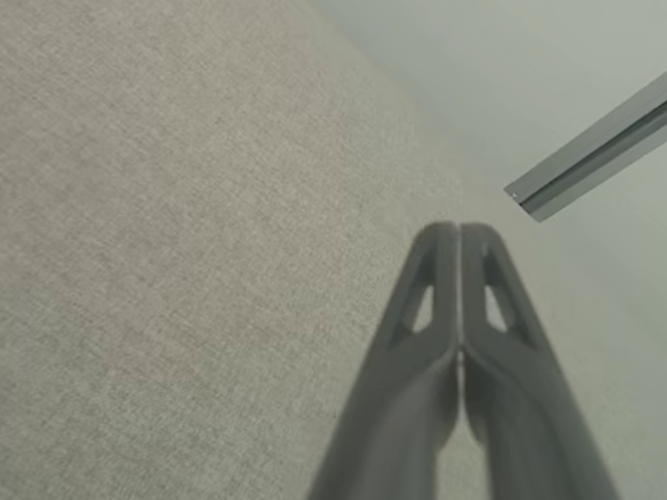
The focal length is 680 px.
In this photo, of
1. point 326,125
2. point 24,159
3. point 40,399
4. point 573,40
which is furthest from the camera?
point 573,40

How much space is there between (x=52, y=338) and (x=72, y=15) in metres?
0.124

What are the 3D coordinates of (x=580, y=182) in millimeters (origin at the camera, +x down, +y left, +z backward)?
(-78, -285, -752)

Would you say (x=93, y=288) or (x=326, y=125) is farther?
(x=326, y=125)

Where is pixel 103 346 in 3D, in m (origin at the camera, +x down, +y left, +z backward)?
(0.024, 0.057, -0.189)

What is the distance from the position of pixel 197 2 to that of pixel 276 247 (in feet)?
0.424

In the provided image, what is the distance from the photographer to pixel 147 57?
26.2cm

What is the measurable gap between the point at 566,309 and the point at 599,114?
0.391m

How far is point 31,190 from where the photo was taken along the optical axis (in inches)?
7.89

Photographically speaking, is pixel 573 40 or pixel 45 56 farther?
pixel 573 40

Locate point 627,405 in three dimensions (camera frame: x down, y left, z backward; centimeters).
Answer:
(8.9, -16.4, -36.5)

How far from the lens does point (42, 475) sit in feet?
0.544

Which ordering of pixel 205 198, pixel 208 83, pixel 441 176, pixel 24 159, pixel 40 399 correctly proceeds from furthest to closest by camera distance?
pixel 441 176, pixel 208 83, pixel 205 198, pixel 24 159, pixel 40 399

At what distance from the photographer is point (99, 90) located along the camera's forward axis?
236mm

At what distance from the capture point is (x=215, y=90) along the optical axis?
10.92 inches

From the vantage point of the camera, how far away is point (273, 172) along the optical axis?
0.894 ft

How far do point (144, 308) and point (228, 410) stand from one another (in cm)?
3.7

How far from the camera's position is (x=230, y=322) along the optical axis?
0.720 ft

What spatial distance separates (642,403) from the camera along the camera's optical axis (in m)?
0.381

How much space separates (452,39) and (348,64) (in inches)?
13.83

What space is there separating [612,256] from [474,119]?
24.9cm

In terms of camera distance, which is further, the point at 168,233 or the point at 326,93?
the point at 326,93

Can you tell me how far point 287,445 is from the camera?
0.685 ft
